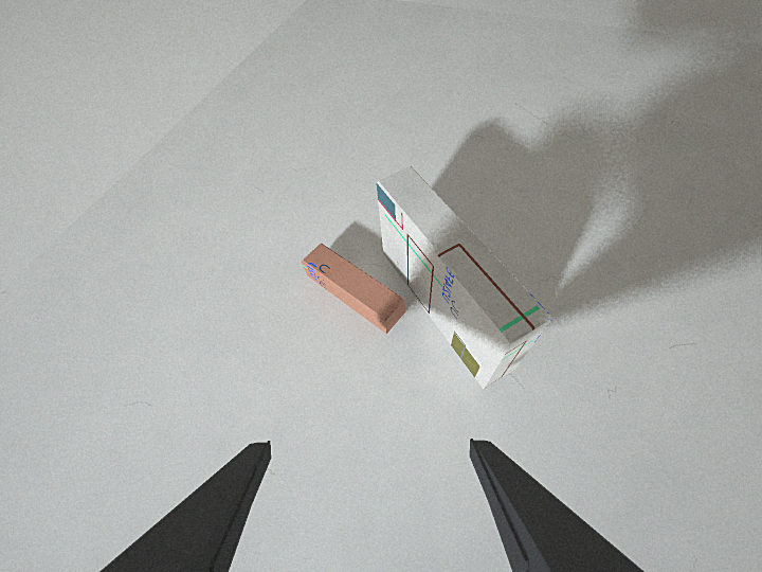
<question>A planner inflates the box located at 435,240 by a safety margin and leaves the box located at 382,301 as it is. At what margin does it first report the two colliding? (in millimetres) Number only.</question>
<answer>9</answer>
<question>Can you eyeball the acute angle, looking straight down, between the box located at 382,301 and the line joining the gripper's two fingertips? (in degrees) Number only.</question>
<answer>40</answer>
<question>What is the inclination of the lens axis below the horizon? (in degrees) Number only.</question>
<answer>59</answer>
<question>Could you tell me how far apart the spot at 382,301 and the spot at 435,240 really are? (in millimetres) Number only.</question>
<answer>44</answer>
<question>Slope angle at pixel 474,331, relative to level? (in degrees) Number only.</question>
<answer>90</answer>
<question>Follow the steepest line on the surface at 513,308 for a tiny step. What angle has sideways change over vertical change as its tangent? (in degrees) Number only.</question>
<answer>90</answer>
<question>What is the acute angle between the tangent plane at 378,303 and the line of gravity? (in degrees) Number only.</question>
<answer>90</answer>
